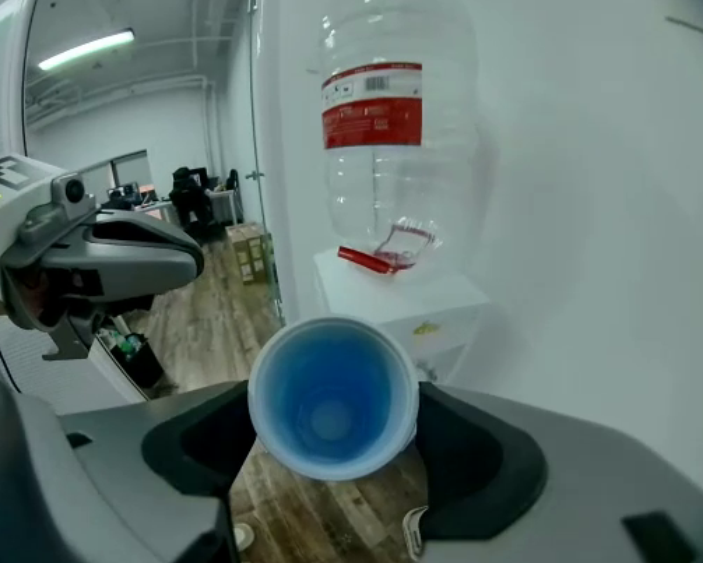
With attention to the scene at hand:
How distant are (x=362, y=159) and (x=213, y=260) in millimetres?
2747

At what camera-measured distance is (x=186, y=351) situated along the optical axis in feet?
3.805

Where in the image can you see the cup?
[333, 400]

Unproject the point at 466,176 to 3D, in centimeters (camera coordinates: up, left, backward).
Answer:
(22.0, -24.6, -39.6)

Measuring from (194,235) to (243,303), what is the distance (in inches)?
86.80

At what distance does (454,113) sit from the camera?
1.090 ft

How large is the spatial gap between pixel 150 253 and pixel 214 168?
4273 millimetres

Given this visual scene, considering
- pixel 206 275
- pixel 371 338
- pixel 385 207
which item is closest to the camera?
pixel 371 338

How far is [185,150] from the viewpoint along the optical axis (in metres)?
2.646

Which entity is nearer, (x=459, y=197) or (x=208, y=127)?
(x=459, y=197)

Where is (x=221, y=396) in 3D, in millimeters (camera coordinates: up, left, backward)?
(-42, 46, -63)

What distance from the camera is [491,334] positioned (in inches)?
18.08

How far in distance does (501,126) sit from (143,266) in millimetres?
559

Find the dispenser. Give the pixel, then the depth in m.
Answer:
(410, 309), 0.320 m

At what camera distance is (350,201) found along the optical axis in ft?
1.039

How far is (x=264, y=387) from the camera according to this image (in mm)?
77

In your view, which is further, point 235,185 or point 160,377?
point 235,185

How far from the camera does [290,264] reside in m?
0.897

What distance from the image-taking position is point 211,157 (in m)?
2.953
